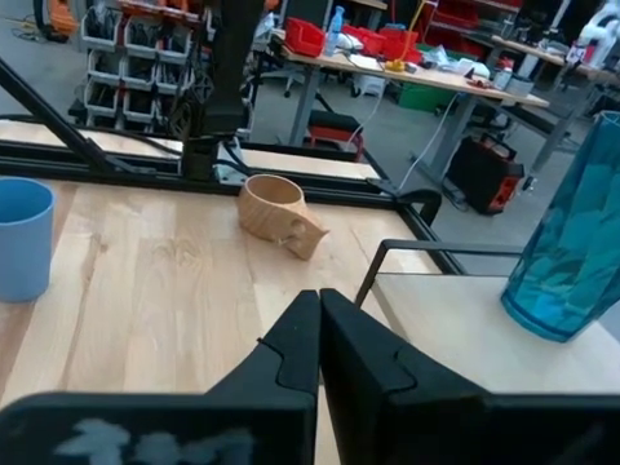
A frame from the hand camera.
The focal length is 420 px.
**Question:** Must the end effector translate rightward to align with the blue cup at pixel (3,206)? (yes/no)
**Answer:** No

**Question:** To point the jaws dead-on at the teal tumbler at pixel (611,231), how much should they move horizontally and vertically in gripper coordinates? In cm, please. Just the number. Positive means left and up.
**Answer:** -21.0, -3.8

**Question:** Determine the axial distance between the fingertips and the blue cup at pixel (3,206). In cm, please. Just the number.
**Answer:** 29.6

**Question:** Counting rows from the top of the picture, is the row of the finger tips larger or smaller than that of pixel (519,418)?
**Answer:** Smaller

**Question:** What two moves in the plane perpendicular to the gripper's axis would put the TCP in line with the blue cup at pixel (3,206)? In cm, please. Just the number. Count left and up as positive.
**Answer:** 28.0, -6.2

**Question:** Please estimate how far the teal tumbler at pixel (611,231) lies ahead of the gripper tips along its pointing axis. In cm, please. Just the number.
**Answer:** 16.0

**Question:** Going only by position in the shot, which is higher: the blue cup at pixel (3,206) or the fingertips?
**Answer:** The blue cup at pixel (3,206)

